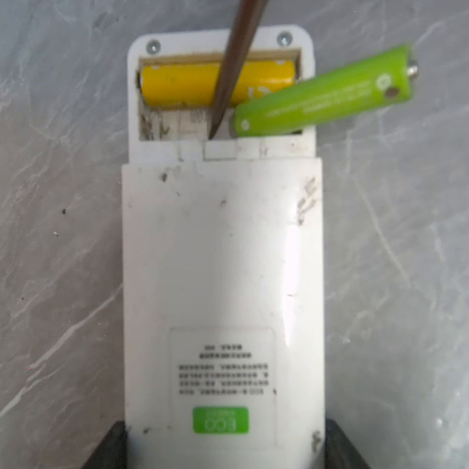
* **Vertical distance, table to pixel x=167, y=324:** 2.8 cm
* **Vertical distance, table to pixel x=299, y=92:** 2.2 cm
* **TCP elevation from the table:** 1.5 cm
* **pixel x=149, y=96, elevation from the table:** 2.6 cm
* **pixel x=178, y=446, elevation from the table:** 2.7 cm
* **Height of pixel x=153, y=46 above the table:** 2.6 cm
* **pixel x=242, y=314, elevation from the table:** 2.2 cm
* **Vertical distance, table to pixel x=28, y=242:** 0.0 cm
